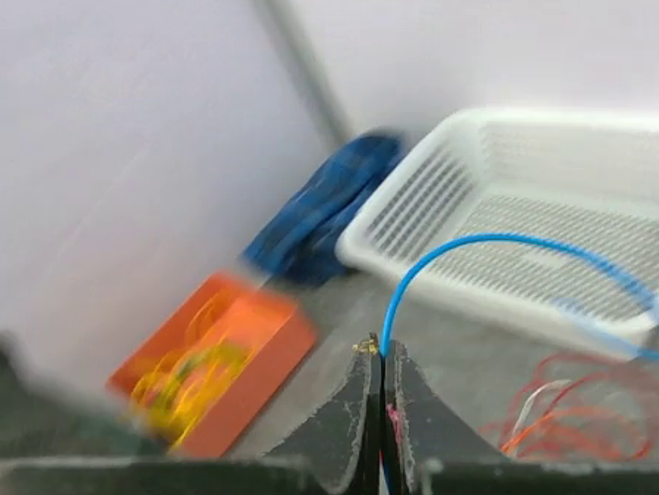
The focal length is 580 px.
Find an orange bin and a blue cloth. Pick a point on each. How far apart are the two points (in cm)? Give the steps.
Orange bin: pixel (256, 321), depth ≈ 75.2 cm
Blue cloth: pixel (296, 243), depth ≈ 71.7 cm
Gap in the image plane ≈ 11.5 cm
Depth gap = 75.2 − 71.7 = 3.5 cm
Straight-line distance = √(gap in the image plane² + depth gap²) = √(11.5² + 3.5²) = 12.0 cm
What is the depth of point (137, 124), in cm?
70.5
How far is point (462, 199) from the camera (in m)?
0.744
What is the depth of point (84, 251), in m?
0.692
